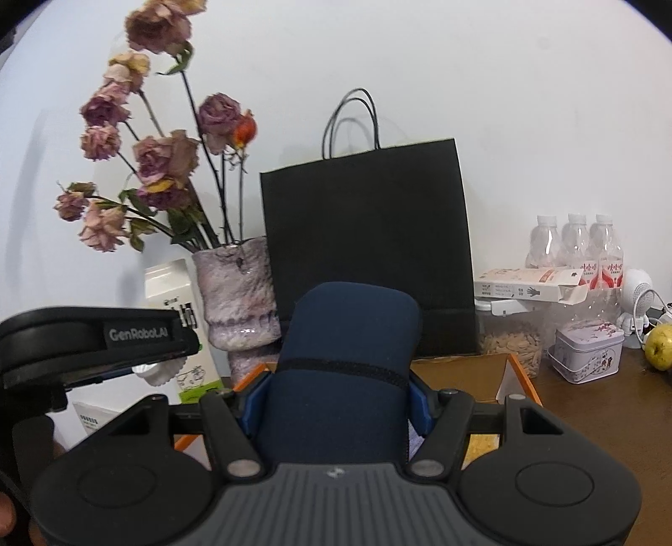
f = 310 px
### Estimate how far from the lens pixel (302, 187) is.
About 37 centimeters.

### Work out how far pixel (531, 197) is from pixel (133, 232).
roughly 60 centimeters

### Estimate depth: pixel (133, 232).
Pixel (133, 232) sits about 36 centimeters away.

